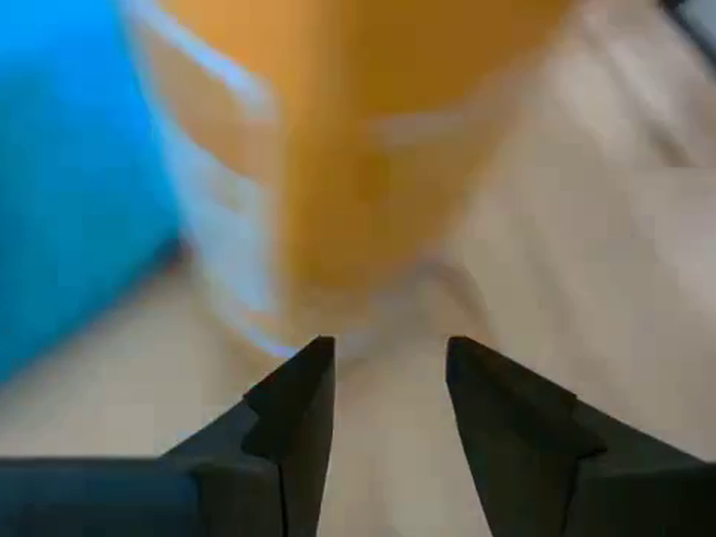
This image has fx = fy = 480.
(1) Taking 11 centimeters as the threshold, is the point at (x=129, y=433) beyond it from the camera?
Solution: yes
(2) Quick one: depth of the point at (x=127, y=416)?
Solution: 15.0 centimeters
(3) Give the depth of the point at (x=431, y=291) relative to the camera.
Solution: 19.2 centimeters
